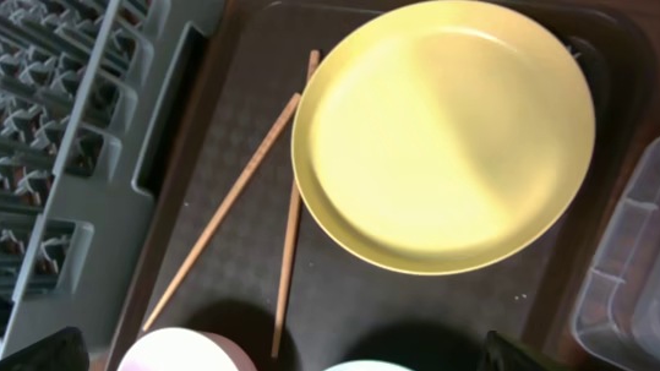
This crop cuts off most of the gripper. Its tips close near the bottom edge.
Prompt: How much lateral travel brings the tool tip in line with the yellow plate located at (443, 129)? Answer in m.
Response: Right by 0.113 m

Prompt: How much lateral travel brings the tool tip in line with the black tray located at (367, 312)? Answer in m.
Response: Right by 0.062 m

Prompt: Is the gripper going to be short of the yellow plate located at (443, 129) even after moving 0.5 m in the direction it points? Reply YES or NO.
Response: NO

Prompt: From where this photo was taken, how far away is the black tray located at (367, 312)? Answer in m.
Response: 0.280 m

